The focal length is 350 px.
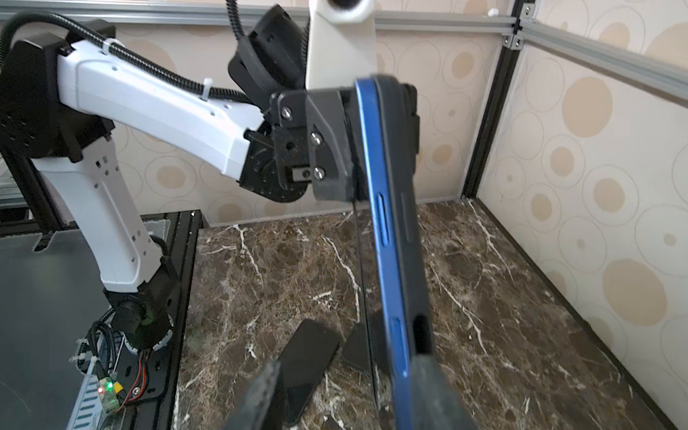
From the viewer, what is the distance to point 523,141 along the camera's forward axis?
0.800 meters

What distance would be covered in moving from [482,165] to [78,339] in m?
0.934

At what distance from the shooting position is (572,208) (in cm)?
70.1

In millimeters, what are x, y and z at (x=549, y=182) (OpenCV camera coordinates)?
(446, -69, 748)

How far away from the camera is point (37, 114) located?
0.313 meters

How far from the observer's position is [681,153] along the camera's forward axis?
506 mm

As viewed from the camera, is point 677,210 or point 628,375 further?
point 628,375

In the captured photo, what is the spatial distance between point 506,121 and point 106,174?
0.828 metres

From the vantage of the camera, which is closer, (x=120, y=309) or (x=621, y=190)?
(x=120, y=309)

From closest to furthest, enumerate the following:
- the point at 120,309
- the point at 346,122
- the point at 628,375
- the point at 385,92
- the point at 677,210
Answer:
the point at 385,92
the point at 346,122
the point at 120,309
the point at 677,210
the point at 628,375

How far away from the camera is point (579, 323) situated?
2.216 ft

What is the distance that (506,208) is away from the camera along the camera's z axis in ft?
2.908

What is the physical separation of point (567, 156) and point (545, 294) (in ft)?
0.871

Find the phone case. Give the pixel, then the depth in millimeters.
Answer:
(406,215), 127 millimeters

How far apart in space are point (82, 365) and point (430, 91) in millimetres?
815

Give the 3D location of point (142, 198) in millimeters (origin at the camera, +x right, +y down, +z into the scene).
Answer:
(-450, -39, 787)

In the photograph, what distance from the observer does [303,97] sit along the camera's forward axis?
21.3 centimetres

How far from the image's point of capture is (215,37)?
0.627 metres
